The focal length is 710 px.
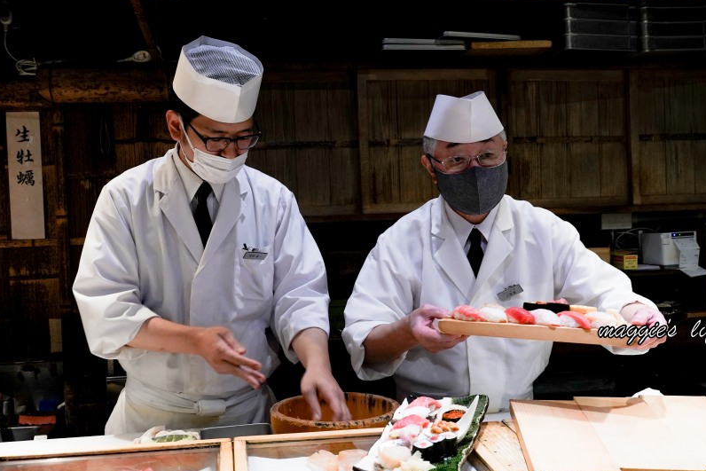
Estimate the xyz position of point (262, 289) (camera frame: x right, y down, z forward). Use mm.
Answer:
(-351, 209, 2717)

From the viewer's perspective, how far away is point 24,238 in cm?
497

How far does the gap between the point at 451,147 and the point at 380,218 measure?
2.27 m

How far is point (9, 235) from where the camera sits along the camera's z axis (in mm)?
4977

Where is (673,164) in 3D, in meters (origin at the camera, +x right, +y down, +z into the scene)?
(2.43, -0.54, 5.50)

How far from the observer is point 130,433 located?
2.54 meters

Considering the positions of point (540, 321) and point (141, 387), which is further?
point (141, 387)

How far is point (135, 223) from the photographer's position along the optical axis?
257 centimetres

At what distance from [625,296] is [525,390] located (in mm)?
525

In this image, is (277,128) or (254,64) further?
(277,128)

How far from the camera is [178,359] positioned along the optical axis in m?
2.56

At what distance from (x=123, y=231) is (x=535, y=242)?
1.62 m

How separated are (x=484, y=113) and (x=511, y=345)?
92 centimetres

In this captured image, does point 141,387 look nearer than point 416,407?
No

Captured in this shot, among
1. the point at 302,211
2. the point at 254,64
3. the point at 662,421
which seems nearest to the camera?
the point at 662,421

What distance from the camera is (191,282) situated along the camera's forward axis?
2622mm

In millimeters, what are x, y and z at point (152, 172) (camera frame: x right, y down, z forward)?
(-760, -239, 2675)

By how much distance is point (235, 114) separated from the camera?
243 cm

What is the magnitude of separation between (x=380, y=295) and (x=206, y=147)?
2.91ft

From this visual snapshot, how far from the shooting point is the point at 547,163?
5311mm

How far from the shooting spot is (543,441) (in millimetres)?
1802

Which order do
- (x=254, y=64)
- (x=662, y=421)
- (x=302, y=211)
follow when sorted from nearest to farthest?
(x=662, y=421) < (x=254, y=64) < (x=302, y=211)

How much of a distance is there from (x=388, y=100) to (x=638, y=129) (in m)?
1.92
